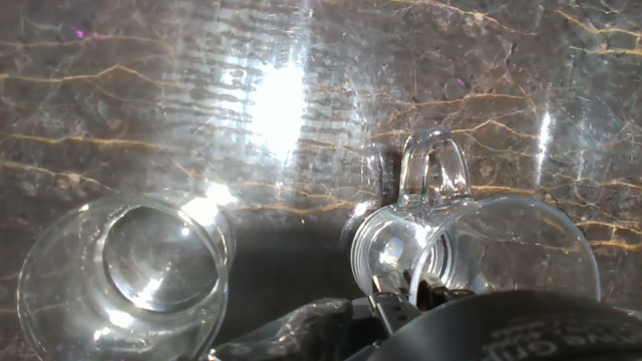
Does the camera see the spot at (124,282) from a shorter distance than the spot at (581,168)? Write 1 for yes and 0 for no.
1

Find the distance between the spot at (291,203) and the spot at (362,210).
around 5.1 centimeters

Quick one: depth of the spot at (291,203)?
around 31.3 centimeters

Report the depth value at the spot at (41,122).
around 28.8 centimeters

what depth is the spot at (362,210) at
around 32.0 centimeters

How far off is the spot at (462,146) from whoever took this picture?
around 32.9 centimeters

